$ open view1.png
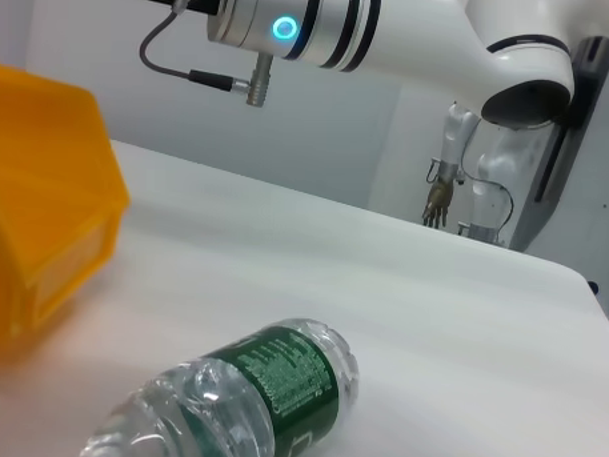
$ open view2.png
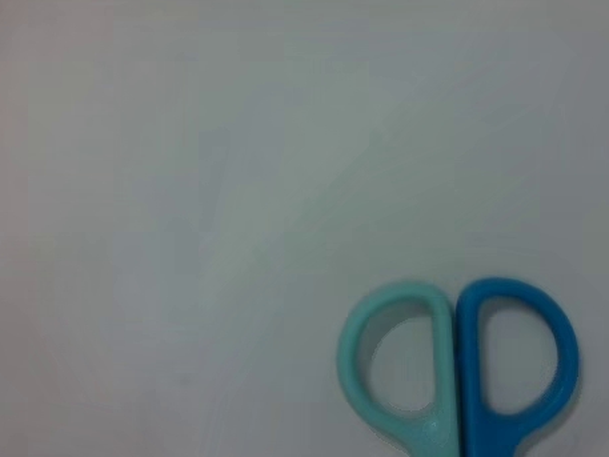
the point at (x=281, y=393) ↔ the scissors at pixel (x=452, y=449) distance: 4.1 cm.
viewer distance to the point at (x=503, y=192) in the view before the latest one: 195.2 cm.
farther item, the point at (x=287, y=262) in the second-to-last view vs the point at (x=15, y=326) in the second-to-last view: The point at (x=287, y=262) in the second-to-last view.
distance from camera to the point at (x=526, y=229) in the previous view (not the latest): 208.5 cm.
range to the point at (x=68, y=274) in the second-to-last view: 43.0 cm.
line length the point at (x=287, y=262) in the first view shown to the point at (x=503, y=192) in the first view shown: 141.5 cm.
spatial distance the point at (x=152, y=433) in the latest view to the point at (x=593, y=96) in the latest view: 13.1 cm.
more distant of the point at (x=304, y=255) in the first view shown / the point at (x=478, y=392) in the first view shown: The point at (x=304, y=255) in the first view shown.
